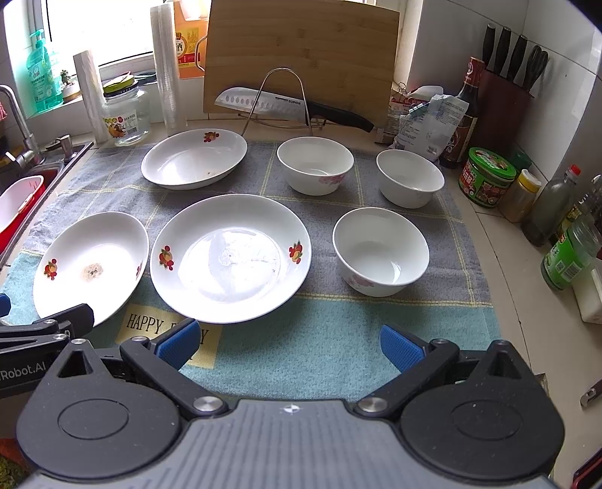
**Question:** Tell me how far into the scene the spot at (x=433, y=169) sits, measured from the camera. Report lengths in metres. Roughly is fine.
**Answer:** Approx. 0.40 m

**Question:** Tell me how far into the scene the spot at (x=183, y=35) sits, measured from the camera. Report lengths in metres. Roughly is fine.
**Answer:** Approx. 0.42 m

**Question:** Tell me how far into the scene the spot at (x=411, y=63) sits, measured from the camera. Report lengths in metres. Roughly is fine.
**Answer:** Approx. 0.44 m

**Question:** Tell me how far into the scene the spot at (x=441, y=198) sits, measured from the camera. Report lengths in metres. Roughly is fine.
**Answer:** Approx. 0.43 m

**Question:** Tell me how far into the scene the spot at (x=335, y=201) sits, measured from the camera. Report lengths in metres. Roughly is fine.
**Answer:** Approx. 0.41 m

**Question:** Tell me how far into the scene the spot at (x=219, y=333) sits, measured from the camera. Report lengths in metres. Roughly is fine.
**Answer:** Approx. 0.28 m

